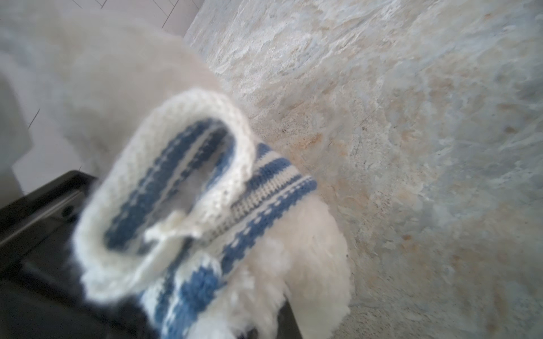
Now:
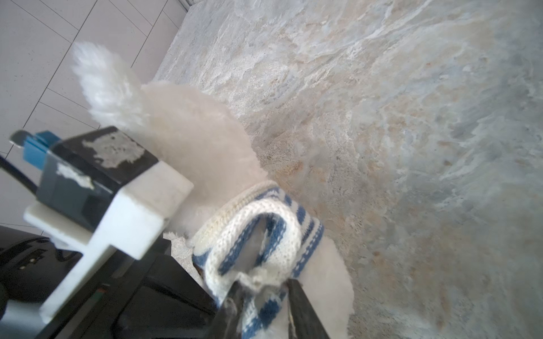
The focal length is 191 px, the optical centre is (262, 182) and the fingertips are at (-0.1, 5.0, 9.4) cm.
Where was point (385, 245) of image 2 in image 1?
[420, 228]
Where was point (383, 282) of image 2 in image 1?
[415, 271]
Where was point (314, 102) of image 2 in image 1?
[339, 70]
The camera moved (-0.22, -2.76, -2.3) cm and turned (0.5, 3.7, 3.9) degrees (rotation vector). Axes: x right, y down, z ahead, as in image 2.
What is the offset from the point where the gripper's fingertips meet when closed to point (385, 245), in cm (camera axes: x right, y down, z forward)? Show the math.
In image 1: (420, 228)
Lens distortion: small
Without the rotation = (420, 228) rotated by (-0.5, -3.7, -3.9) degrees = (403, 218)
Disparity in y = 218 − 245 = -27 px
Pixels from centre = 218 − 182 = 36 px
Depth = (focal length × move down − pixels from centre × move ahead) / disparity = (191 × (-2.76) − 36 × (-2.3)) / (-27) = (-527.16 − (-82.8)) / (-27) = -444.36 / (-27) = 16.5 cm
Right of the camera ≈ 10.8 cm
Down from the camera ≈ 5.1 cm
Offset = (right, down, depth) − fingertips = (10.8, 5.1, 16.5) − (-0.1, 5.0, 9.4) = (10.9, 0.1, 7.1) cm
Would the fingertips close on that exact spot? no
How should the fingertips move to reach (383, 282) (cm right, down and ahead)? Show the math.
In image 1: (415, 271)
Lens distortion: small
Without the rotation = (415, 271) rotated by (-0.5, -3.7, -3.9) degrees = (402, 259)
Disparity in y = 259 − 282 = -23 px
Pixels from centre = 259 − 182 = 77 px
Depth = (focal length × move down − pixels from centre × move ahead) / disparity = (191 × (-2.76) − 77 × (-2.3)) / (-23) = (-527.16 − (-177.1)) / (-23) = -350.06 / (-23) = 15.2 cm
Right of the camera ≈ 9.8 cm
Down from the camera ≈ 7.5 cm
Offset = (right, down, depth) − fingertips = (9.8, 7.5, 15.2) − (-0.1, 5.0, 9.4) = (9.9, 2.5, 5.8) cm
Would the fingertips close on that exact spot? no
